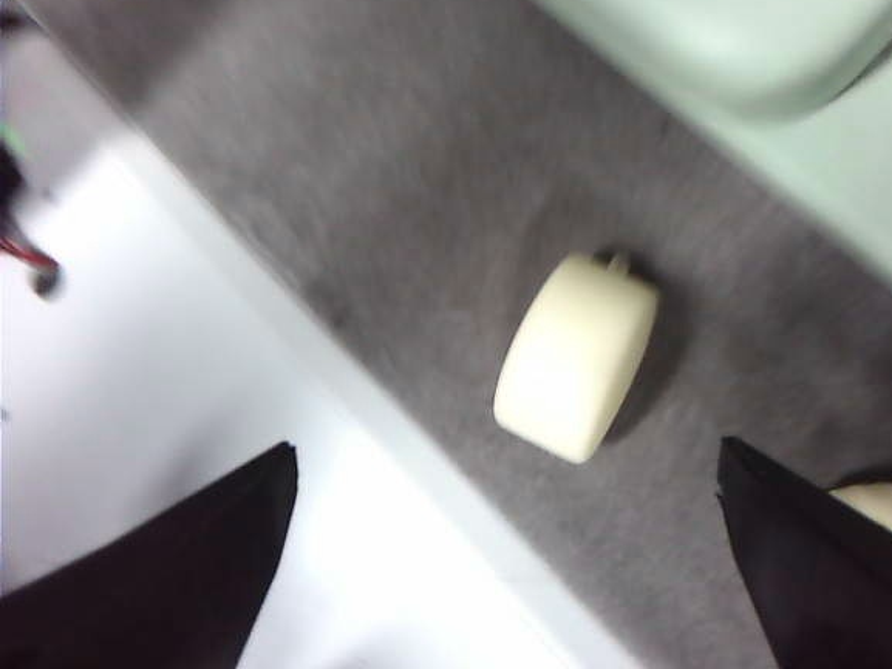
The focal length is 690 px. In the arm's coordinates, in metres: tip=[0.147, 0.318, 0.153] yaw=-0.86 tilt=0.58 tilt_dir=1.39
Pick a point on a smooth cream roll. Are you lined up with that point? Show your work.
Smooth cream roll: at (575, 356)
Where the gripper would land: (645, 407)
Gap right in the picture ≈ -0.012 m
Gap up in the picture ≈ 0.018 m
Picture right, in the arm's axes = (cos(yaw), sin(yaw)) = (cos(-0.86), sin(-0.86)) = (0.652, -0.758)
Picture up, in the arm's axes = (-sin(yaw), cos(yaw)) = (0.758, 0.652)
Move = gap right × picture right + gap up × picture up = -0.012 × (0.652, -0.758) + 0.018 × (0.758, 0.652) = (0.006, 0.021) m
Target = tip + move = (0.147, 0.318) + (0.006, 0.021) = (0.153, 0.339) m
Length of the move = √(0.006² + 0.021²) = 0.022 m
Lined up (within 0.02 m)? 0.022 ≥ 0.02, so no
